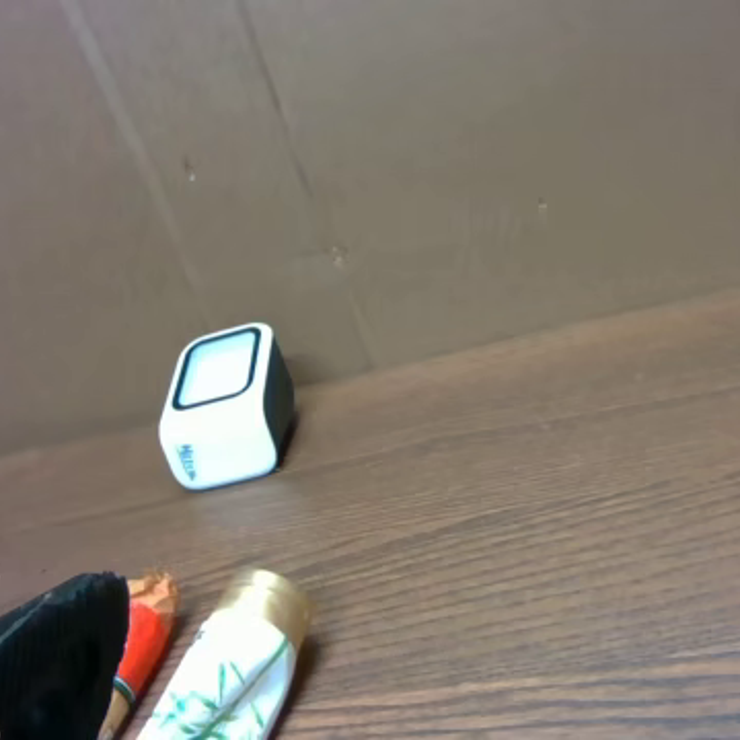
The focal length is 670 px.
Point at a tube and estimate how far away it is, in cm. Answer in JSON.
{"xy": [223, 699], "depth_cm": 28.2}
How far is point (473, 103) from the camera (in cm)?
55.5
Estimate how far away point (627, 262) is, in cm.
60.3
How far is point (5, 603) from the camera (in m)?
0.47
